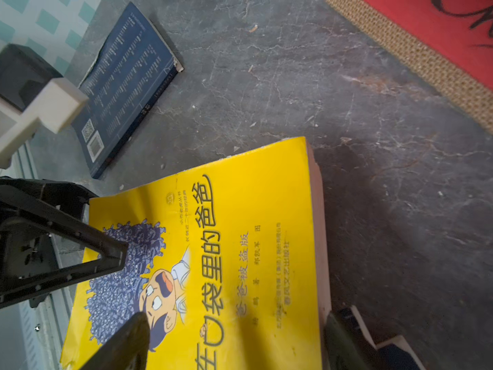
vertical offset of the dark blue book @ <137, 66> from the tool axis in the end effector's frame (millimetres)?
up 99 mm
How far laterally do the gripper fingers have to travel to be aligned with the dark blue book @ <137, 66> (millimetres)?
left 133 mm
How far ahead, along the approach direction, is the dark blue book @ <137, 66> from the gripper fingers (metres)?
0.273 m
